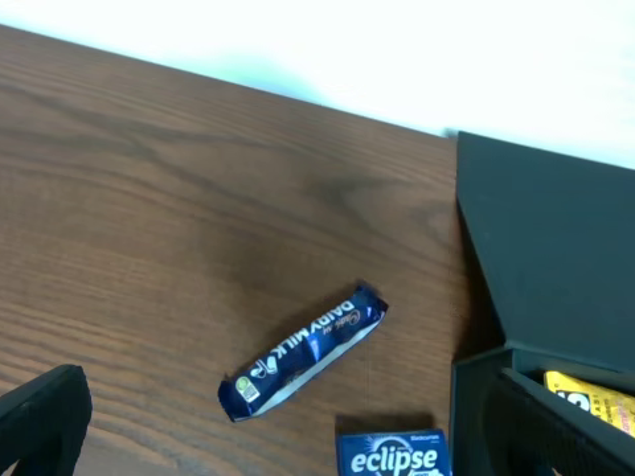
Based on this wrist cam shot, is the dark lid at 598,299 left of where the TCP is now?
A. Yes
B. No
B. No
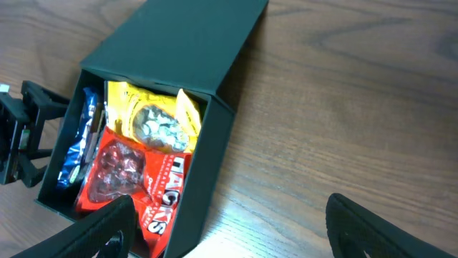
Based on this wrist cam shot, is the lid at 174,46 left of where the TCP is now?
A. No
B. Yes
B. Yes
